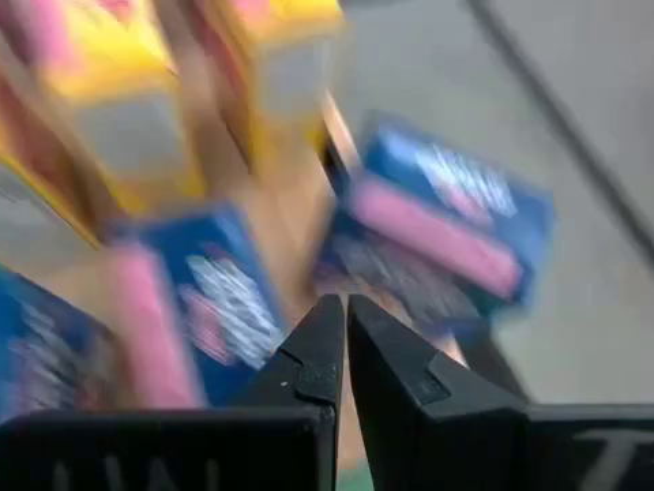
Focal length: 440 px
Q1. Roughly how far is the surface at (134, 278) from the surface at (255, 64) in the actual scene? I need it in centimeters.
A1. It's about 10.6 centimeters.

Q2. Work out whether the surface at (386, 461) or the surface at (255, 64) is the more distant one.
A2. That would be the surface at (255, 64).

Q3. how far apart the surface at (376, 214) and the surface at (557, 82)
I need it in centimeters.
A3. They're about 171.3 centimeters apart.

